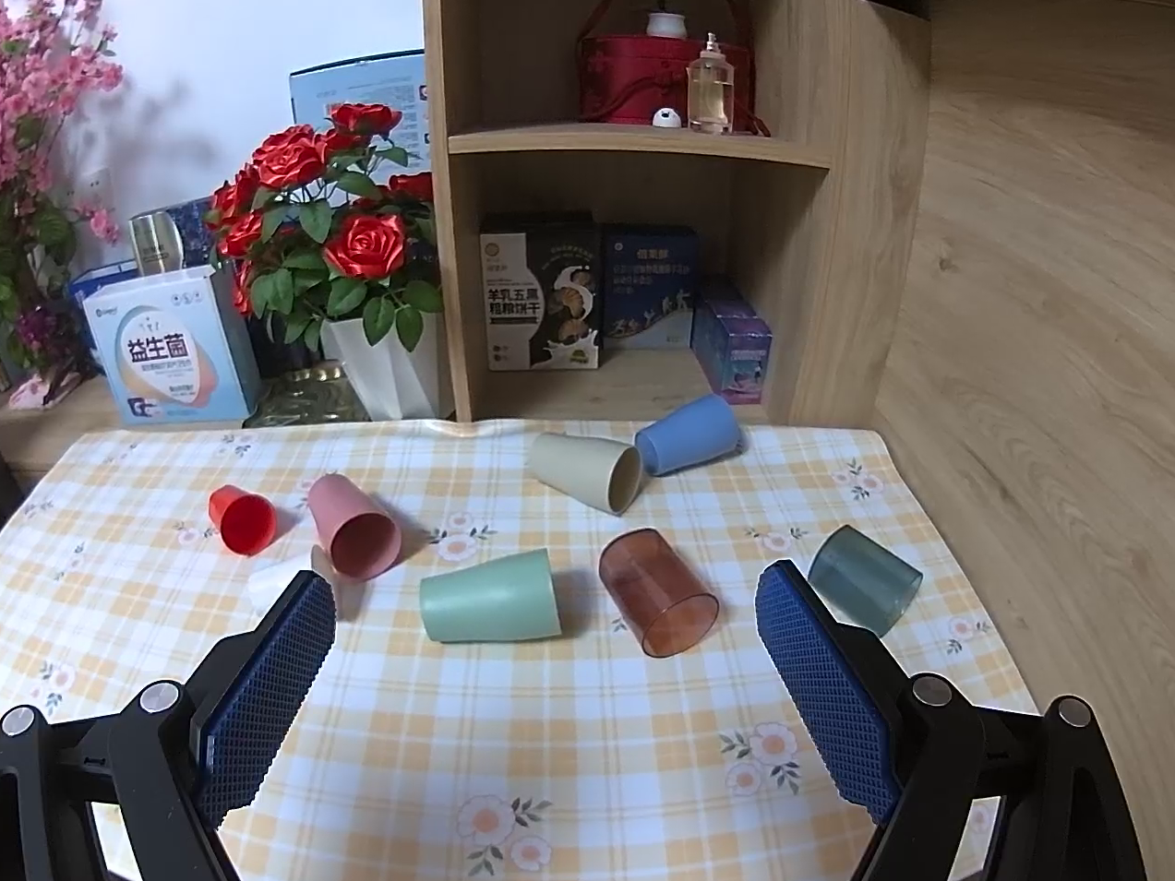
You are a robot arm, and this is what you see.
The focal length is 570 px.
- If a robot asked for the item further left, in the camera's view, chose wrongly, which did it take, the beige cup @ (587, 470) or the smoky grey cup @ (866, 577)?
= the smoky grey cup
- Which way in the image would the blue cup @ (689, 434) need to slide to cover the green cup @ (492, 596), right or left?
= left
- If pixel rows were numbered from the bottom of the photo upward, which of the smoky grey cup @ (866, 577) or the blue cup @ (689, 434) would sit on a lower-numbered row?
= the smoky grey cup
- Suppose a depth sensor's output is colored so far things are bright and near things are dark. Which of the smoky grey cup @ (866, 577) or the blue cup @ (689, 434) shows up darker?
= the smoky grey cup
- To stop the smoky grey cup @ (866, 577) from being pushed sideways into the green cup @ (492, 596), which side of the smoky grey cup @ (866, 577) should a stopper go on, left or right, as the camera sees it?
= left
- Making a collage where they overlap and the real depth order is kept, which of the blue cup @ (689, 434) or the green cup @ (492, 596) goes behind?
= the blue cup
